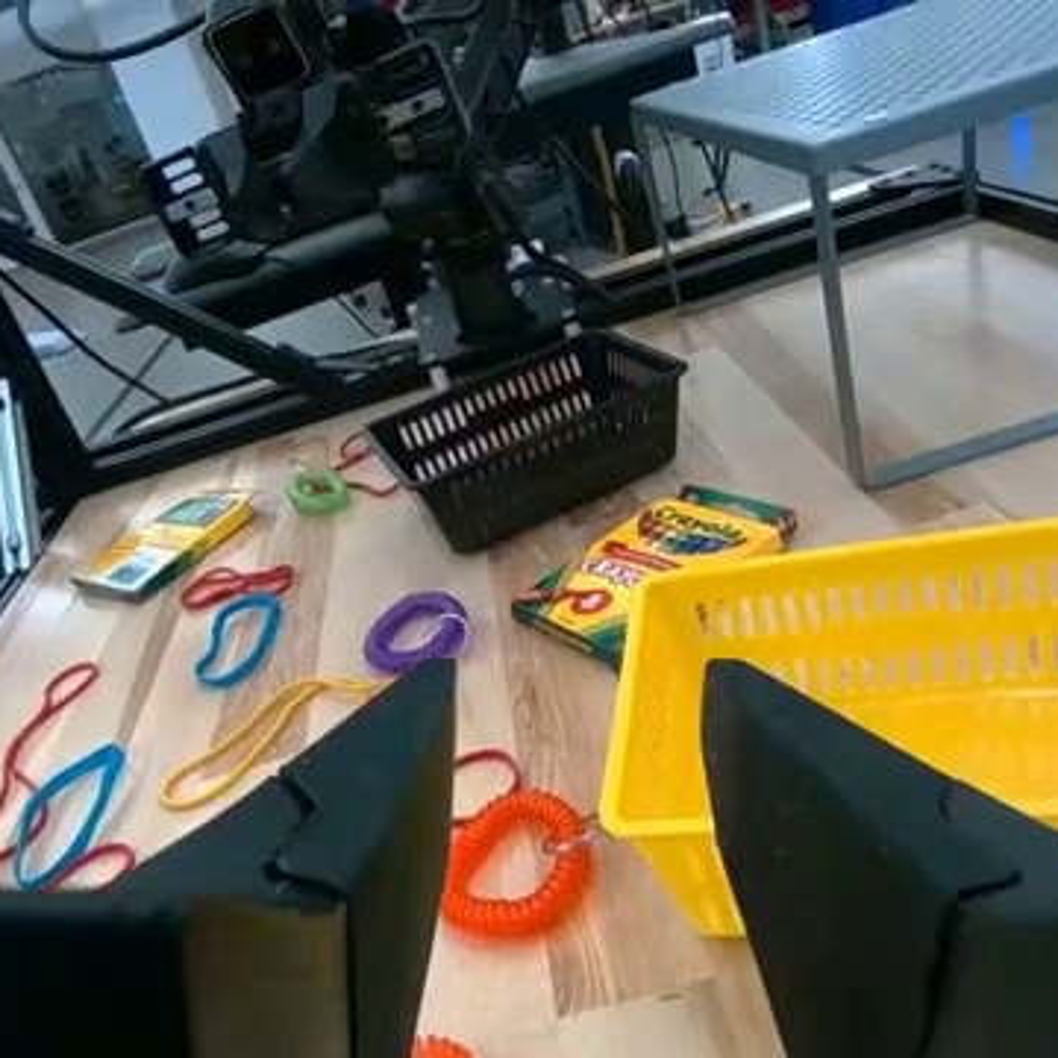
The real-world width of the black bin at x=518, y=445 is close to 144 mm.
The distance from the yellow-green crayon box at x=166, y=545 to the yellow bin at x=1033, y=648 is 484 mm.
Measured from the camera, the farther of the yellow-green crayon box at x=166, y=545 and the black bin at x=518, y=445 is the yellow-green crayon box.
